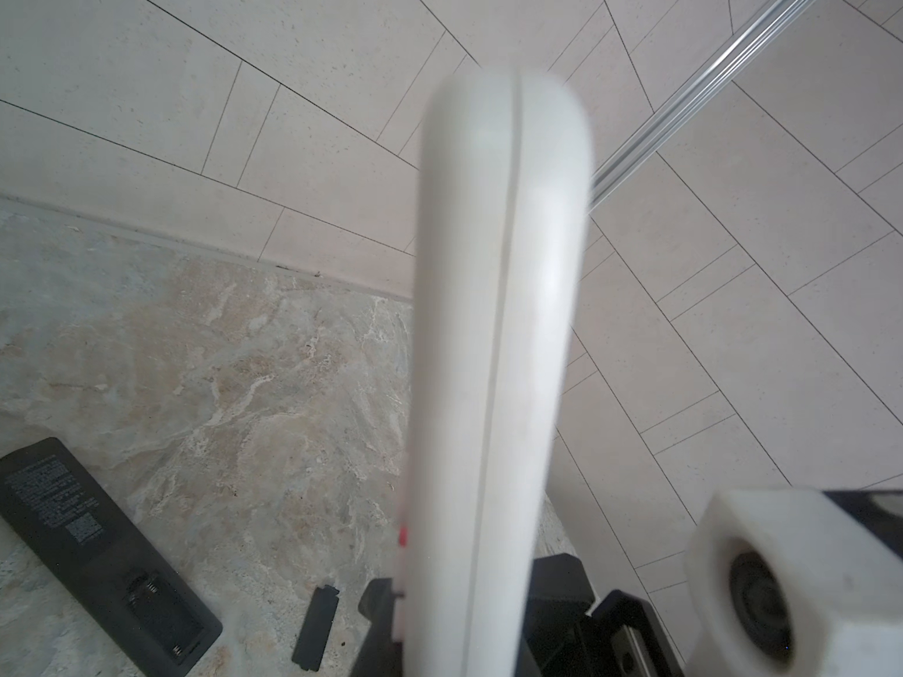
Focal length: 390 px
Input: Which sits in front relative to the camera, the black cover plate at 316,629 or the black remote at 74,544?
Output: The black remote is nearer.
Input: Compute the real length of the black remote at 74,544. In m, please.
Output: Approximately 0.178 metres.
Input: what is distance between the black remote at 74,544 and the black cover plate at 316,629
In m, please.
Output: About 0.183 metres.
